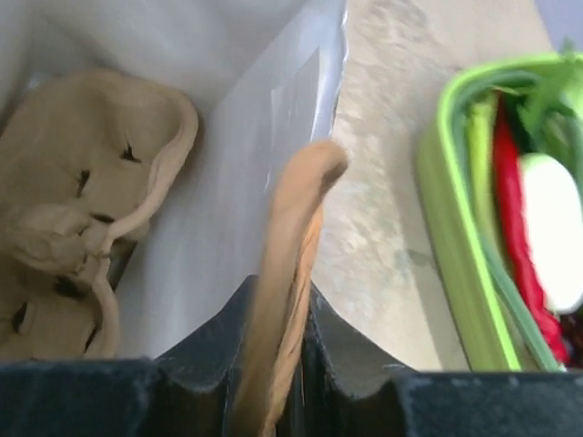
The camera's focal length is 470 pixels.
The surface at (547, 146) sits 41 centimeters from the camera.
A string stretched from the surface at (550, 205) to the bag handle at (298, 204) would measure 35 centimeters.
Seen from the camera, the bag handle at (298, 204) lies at a depth of 9 centimeters.
In camera coordinates, the surface at (550, 205) has a depth of 37 centimeters.
Along the camera's viewing axis, the surface at (423, 317) is 41 centimeters out.
Between the surface at (165, 4) and the surface at (423, 317), the distance is 32 centimeters.
